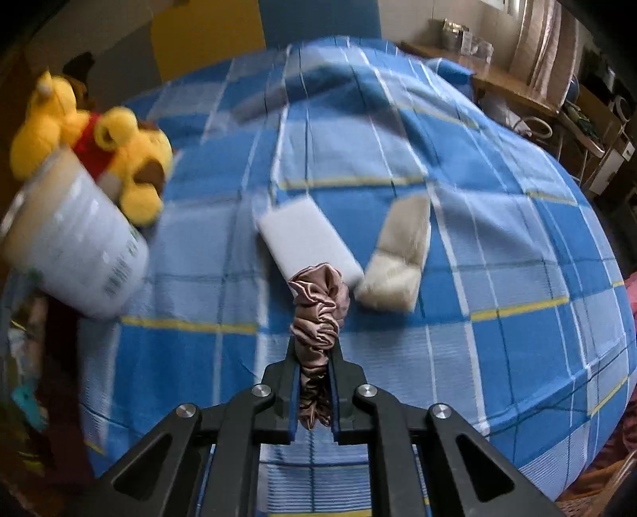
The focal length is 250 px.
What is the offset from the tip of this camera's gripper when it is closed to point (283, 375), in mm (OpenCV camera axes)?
(-12, 1, -41)

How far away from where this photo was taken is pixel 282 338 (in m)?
0.19

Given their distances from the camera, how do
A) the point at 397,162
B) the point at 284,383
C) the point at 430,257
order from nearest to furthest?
the point at 284,383, the point at 430,257, the point at 397,162

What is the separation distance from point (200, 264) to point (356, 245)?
15.2 cm

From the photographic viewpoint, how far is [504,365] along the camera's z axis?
0.15 m

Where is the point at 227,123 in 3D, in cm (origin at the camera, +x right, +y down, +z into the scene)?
(-17.1, -31.1, 39.9)

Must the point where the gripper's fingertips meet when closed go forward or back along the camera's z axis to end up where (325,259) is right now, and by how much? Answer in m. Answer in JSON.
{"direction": "forward", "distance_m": 0.066}

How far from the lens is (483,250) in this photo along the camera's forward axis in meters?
0.20

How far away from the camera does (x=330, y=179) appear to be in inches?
10.07

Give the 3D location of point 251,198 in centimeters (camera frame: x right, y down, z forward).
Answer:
(-6.8, -8.7, 25.4)

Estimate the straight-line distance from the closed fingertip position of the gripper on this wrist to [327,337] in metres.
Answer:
0.03

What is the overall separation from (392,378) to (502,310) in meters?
0.13

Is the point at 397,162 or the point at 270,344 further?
the point at 397,162

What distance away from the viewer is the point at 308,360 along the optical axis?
0.10m

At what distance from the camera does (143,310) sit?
20.6cm

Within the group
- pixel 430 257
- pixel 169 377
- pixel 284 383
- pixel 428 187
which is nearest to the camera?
pixel 284 383

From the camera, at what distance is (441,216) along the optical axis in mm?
220

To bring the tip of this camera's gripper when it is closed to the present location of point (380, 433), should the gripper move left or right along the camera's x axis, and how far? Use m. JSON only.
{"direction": "right", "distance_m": 0.018}

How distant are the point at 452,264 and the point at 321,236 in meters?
0.13

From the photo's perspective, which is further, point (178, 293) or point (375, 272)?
point (178, 293)

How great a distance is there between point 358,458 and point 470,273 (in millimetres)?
186

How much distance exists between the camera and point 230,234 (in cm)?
23.5

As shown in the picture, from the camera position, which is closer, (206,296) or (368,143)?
(206,296)

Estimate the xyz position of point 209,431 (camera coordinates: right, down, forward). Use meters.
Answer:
(-0.033, 0.048, 0.061)

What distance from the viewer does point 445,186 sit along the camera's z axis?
0.752 feet

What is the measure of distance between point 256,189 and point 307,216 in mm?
86

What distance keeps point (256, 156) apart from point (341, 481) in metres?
0.36
